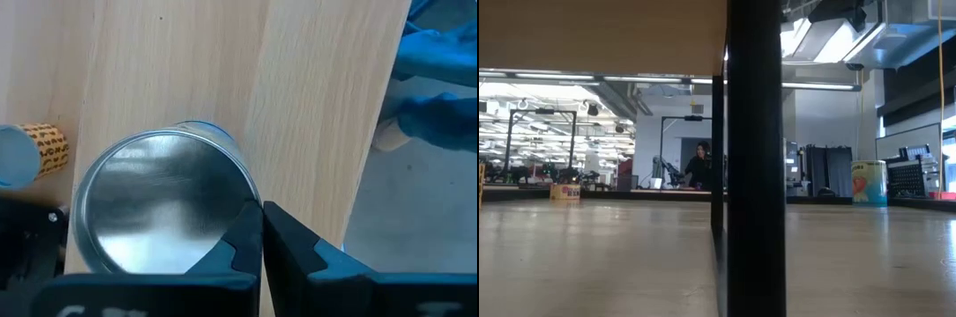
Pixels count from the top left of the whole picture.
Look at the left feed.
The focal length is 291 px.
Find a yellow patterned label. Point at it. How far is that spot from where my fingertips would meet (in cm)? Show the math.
Where the fingertips would meet: pixel (256, 215), depth ~ 11.0 cm
Yellow patterned label: pixel (50, 149), depth ~ 30.7 cm
Ahead = object depth - fingertip depth = 30.7 - 11.0 = 19.7 cm
Right of the fingertips ~ -20.1 cm
Down from the fingertips ~ -3.4 cm
Total distance = sqrt(ahead**2 + right**2 + down**2) = sqrt(19.7**2 + (-20.1)**2 + (-3.4)**2) = 28.3 cm
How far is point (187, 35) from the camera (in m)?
0.183
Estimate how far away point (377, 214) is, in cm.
122.3
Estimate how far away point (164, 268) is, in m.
0.124
